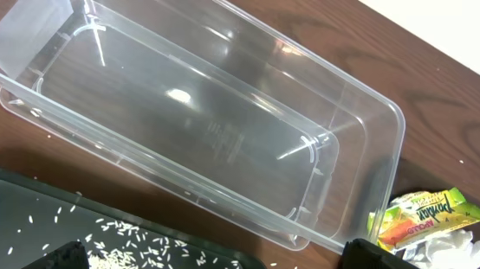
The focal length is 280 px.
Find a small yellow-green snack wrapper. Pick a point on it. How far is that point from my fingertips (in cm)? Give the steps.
Where the fingertips would meet: pixel (211, 256), depth ~ 9.5 cm
Small yellow-green snack wrapper: pixel (424, 214), depth ~ 32.0 cm
Forward = object depth - fingertip depth = 32.0 - 9.5 = 22.5 cm
Right of the fingertips ~ 24.3 cm
Down from the fingertips ~ 3.3 cm
Straight-line distance = sqrt(forward**2 + right**2 + down**2) = sqrt(22.5**2 + 24.3**2 + 3.3**2) = 33.3 cm
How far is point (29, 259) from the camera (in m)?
0.23
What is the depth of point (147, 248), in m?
0.26
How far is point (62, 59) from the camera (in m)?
0.27
